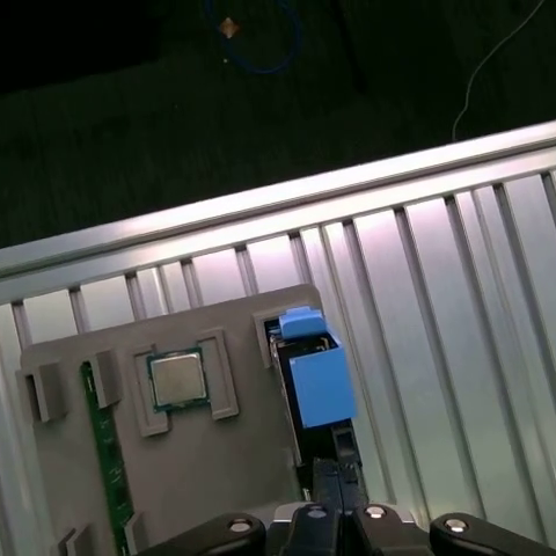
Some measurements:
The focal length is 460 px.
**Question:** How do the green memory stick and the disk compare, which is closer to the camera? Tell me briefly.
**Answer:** Going with the disk.

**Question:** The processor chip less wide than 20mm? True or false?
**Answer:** False.

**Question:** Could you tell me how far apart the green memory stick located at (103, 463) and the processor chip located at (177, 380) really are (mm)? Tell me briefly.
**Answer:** 66mm or so.

